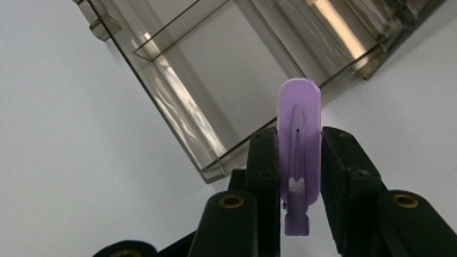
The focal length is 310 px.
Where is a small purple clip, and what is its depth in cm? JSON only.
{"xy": [300, 136], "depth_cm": 8.6}
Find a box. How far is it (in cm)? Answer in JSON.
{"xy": [210, 73], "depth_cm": 16.9}
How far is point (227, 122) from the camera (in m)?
0.17
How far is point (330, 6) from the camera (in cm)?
16.1
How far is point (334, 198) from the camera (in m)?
0.08
